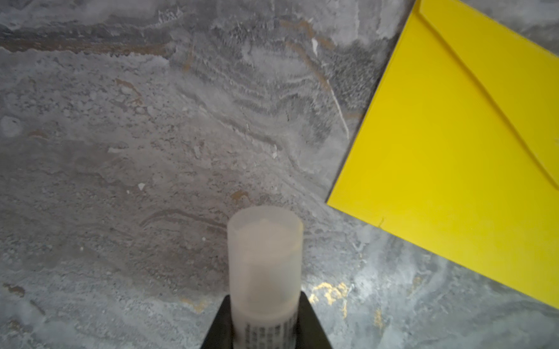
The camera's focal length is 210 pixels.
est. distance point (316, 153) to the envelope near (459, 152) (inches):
3
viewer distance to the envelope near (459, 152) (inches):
5
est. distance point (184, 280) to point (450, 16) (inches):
7
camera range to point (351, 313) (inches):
5
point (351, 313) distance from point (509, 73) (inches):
6
